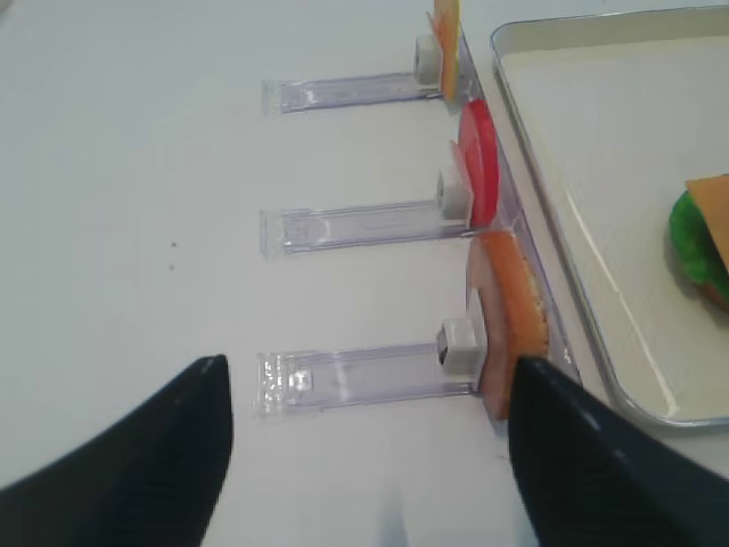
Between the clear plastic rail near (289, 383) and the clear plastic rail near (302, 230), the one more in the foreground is the clear plastic rail near (289, 383).
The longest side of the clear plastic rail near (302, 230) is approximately 15 cm.
